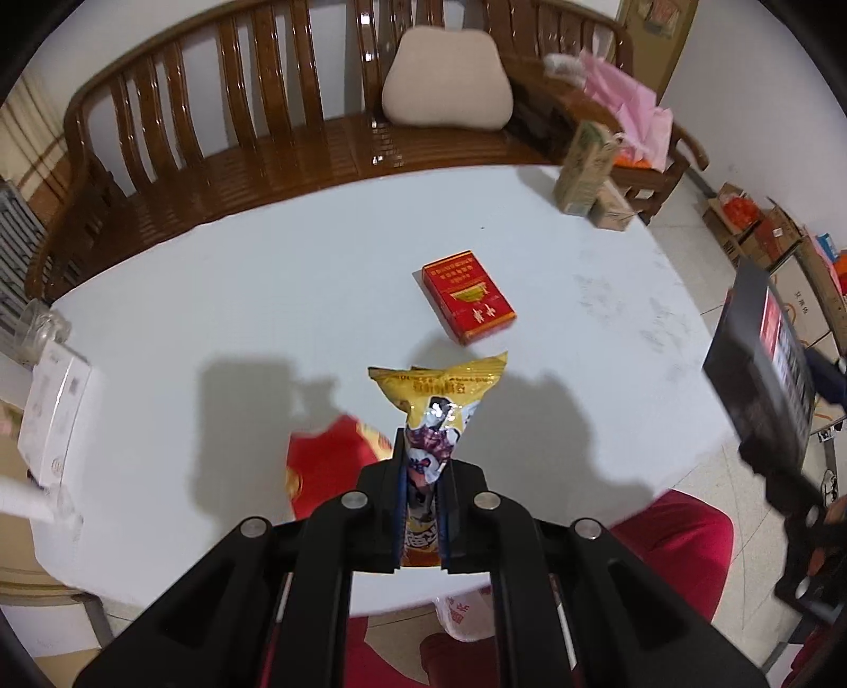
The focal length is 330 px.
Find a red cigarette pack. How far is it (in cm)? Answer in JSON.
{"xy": [469, 302], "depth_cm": 30.1}
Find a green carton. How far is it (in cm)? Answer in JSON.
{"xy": [585, 170], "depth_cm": 31.9}
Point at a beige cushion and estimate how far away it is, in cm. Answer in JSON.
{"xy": [448, 80], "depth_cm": 73.8}
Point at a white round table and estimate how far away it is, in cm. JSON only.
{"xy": [265, 297], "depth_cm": 32.0}
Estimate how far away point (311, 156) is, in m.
0.787
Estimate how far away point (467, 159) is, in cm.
79.0
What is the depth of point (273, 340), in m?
0.300
